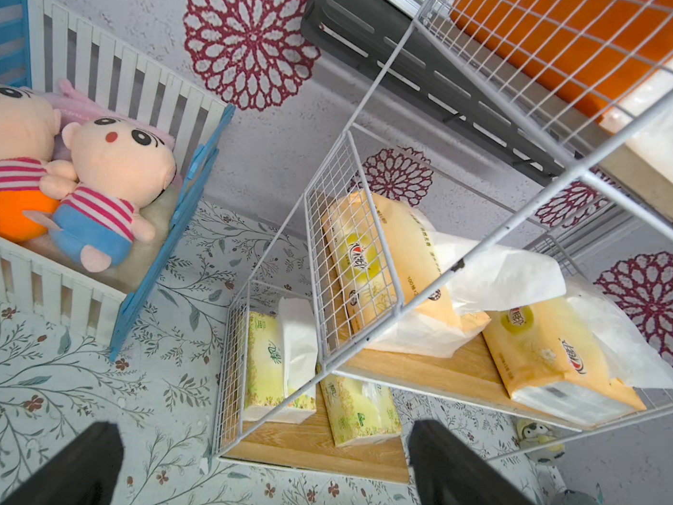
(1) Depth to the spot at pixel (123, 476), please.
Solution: 28.9 cm.
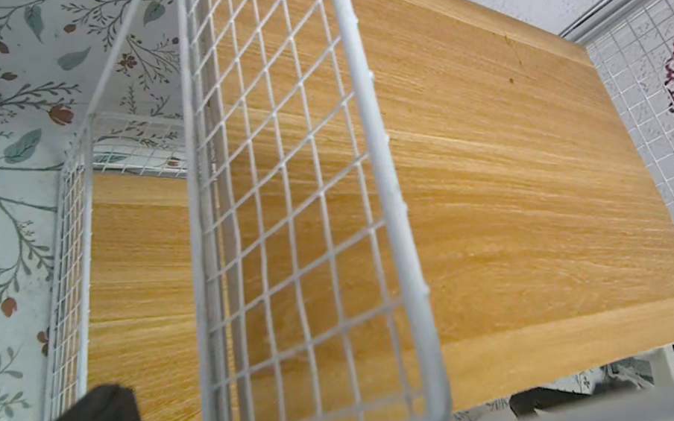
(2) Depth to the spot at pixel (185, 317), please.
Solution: 35.5 cm.
